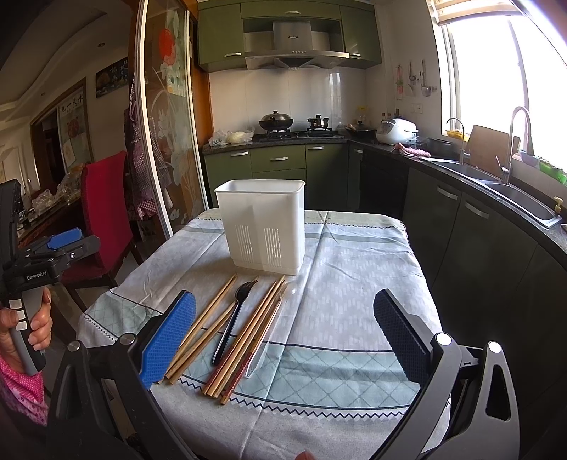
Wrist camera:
Guess how far the spot at pixel x=430, y=82 is from the lens. Measure in m.
1.1m
what is distance of the spot at pixel x=307, y=182 to the camera
Measure in m.
1.9m
Find any tabletop and give the pixel.
x=354, y=248
